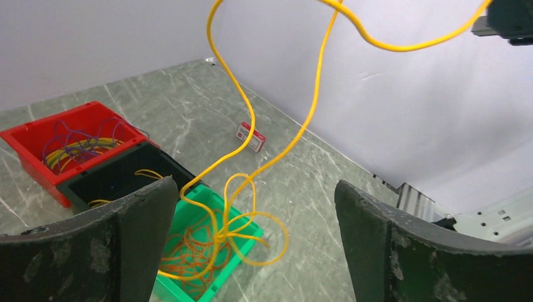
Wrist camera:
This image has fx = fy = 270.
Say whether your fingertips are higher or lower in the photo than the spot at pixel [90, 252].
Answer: higher
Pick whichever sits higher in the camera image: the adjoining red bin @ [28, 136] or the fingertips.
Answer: the adjoining red bin @ [28, 136]
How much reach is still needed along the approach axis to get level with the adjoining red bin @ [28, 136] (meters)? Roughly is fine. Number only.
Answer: 0.18
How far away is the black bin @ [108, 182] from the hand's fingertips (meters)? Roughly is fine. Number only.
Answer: 0.35
